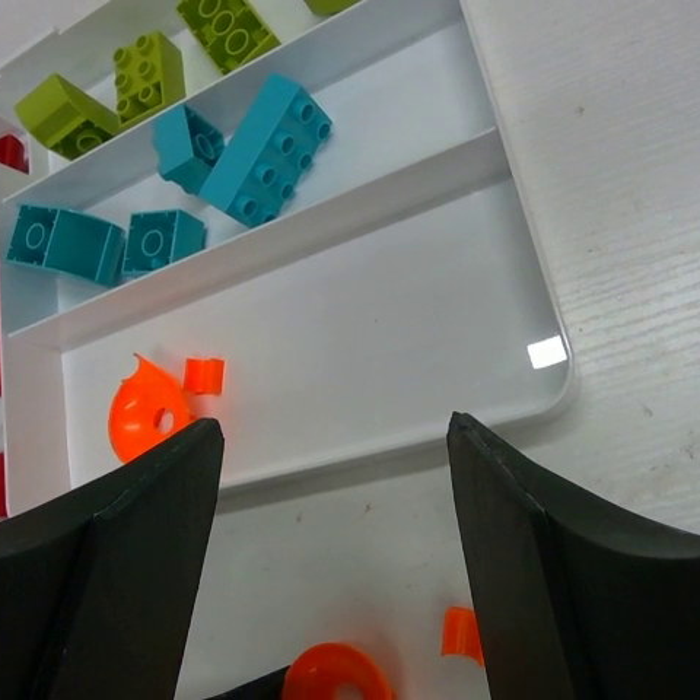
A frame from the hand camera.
- TCP-closest the round orange lego at (149,411) or the white tray at (388,306): the white tray
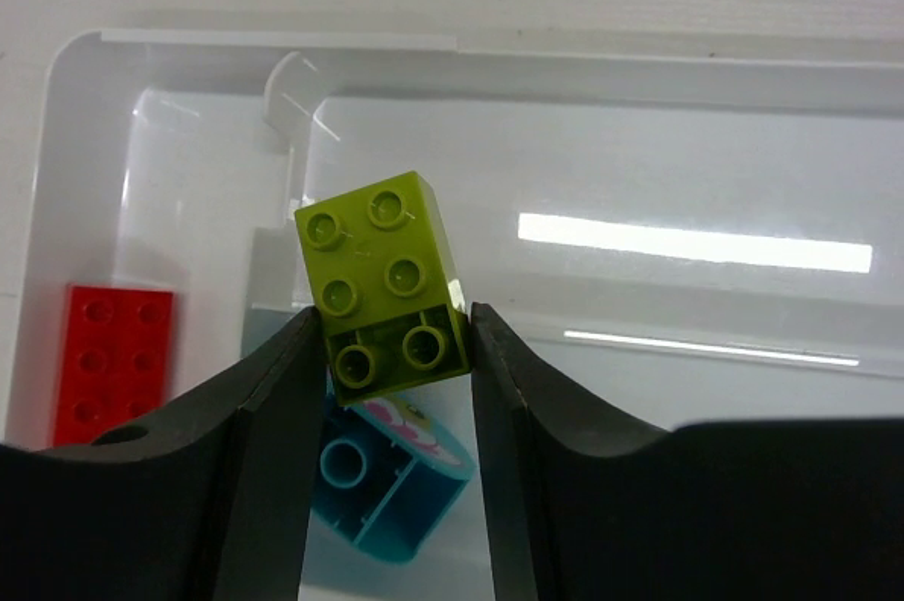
- TCP-closest the yellow-green brick at (389,301) or the red lego at (119,328): the yellow-green brick
